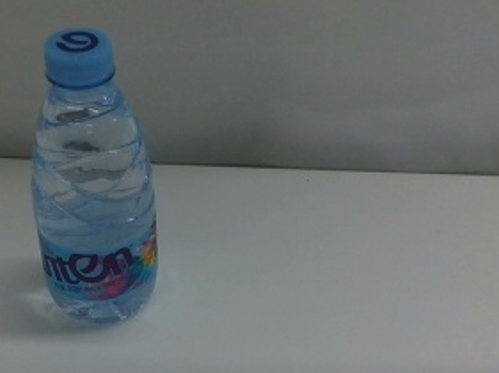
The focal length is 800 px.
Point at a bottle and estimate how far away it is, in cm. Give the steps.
Position in the image: (91, 185)
Edges: (33, 179), (150, 172)
Size in the image = √((150 - 33)² + (179 - 172)²) = 117 px
Actual size ≈ 6.0 cm
Distance from the camera = focal length · actual size / size in the image = 800 · 6.0 / 117 = 41.0 cm
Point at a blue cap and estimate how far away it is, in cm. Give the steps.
Position in the image: (79, 47)
Edges: (45, 58), (112, 58)
Size in the image = 112 - 45 = 67 px
Actual size ≈ 3.0 cm
Distance from the camera = focal length · actual size / size in the image = 800 · 3.0 / 67 = 35.8 cm
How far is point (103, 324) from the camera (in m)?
0.462
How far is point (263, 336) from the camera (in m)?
0.452
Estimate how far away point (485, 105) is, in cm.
56.4
